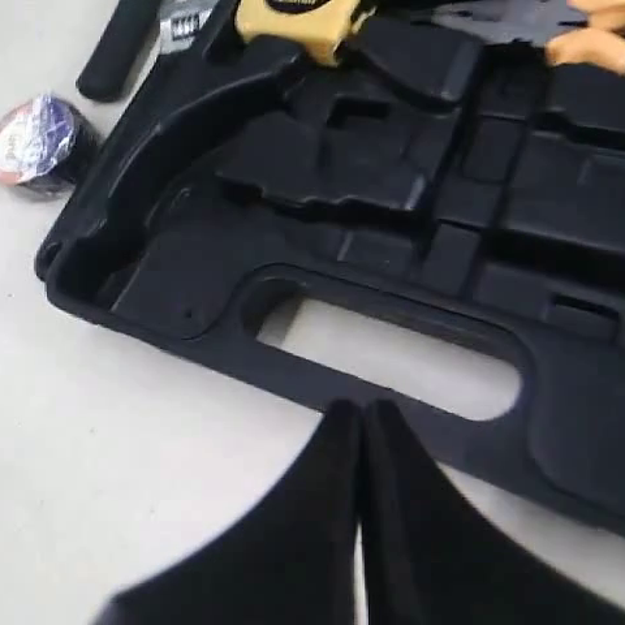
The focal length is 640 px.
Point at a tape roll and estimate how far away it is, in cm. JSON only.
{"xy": [37, 145], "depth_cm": 30.6}
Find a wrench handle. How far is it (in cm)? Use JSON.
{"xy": [120, 54], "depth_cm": 33.4}
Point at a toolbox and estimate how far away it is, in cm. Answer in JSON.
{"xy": [582, 195], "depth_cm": 21.0}
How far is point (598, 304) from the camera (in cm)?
19.6
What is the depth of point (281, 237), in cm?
23.3
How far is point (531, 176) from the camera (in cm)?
21.9
